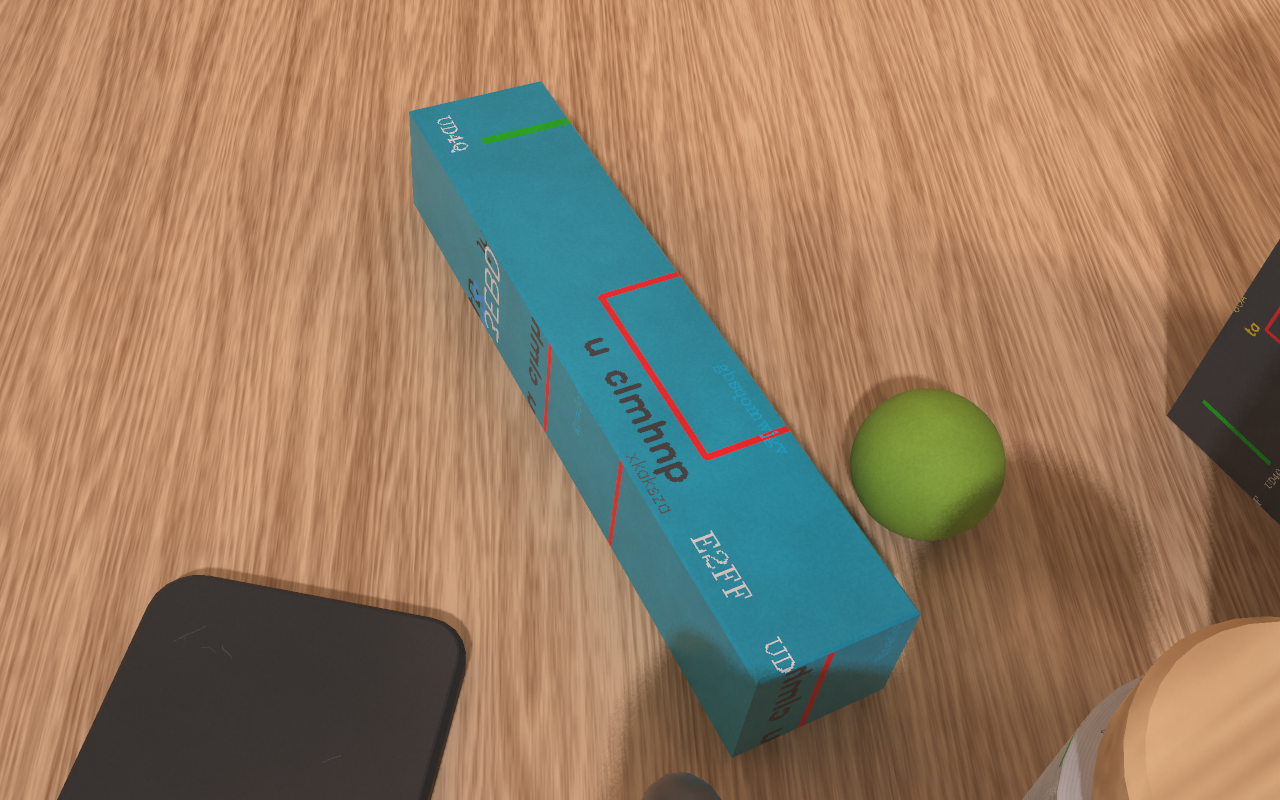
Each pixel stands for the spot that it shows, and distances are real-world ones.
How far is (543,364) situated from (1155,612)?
6.83 inches

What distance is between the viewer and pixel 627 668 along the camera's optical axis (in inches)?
12.58

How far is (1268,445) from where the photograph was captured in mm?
360

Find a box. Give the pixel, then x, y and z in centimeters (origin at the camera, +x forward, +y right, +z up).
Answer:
(658,422), at (32.1, 0.5, -0.6)

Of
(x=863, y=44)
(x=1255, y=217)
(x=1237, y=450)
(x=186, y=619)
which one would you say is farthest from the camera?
(x=863, y=44)

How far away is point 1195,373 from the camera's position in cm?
37.4

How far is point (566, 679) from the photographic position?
0.316 metres

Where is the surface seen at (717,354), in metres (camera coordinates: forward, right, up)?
(0.338, 0.020, 0.012)

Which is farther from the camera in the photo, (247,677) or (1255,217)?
(1255,217)

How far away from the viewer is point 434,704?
30.0 centimetres

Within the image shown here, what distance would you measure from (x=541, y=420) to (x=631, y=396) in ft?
0.147

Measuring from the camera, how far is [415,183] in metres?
0.407

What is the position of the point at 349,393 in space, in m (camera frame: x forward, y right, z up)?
(0.366, -0.081, 0.002)

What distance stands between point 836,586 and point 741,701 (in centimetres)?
3.3

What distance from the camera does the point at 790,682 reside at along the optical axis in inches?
11.30

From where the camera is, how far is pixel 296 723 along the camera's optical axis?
29.4cm

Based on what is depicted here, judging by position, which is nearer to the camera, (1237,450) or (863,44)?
(1237,450)

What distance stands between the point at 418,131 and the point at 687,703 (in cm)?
18.4
